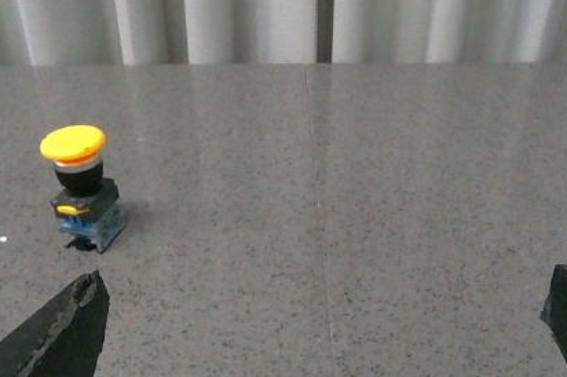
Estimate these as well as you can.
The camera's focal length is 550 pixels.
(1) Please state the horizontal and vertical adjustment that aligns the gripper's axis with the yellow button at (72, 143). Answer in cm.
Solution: 12.6 to the left, then 8.4 down
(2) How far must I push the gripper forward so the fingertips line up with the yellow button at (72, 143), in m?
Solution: 0.214
